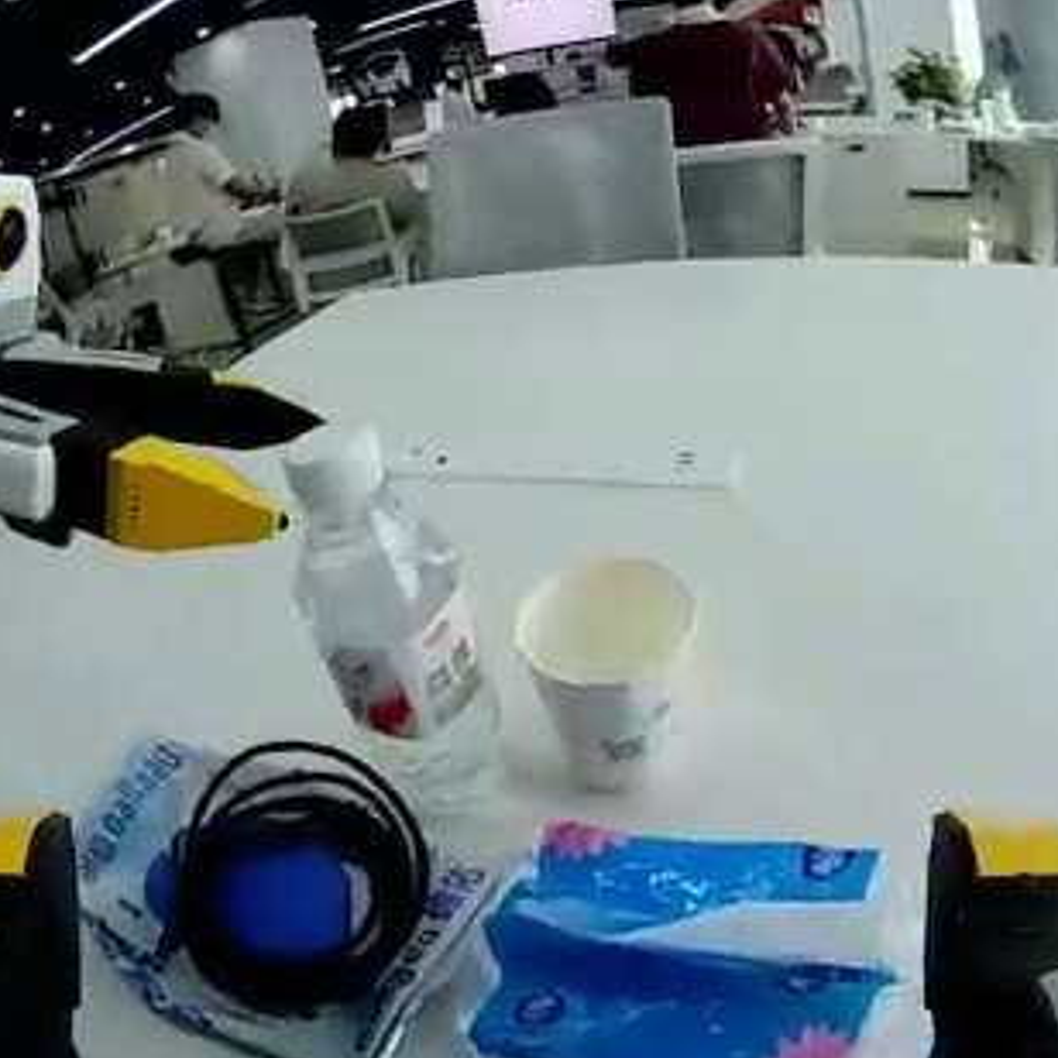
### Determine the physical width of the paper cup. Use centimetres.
The span of the paper cup from edge to edge is 6.1 cm.

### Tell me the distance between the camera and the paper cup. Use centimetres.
The paper cup appears at a camera distance of 29.3 cm.

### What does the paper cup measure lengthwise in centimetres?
In real life, the paper cup is about 8.6 cm long.

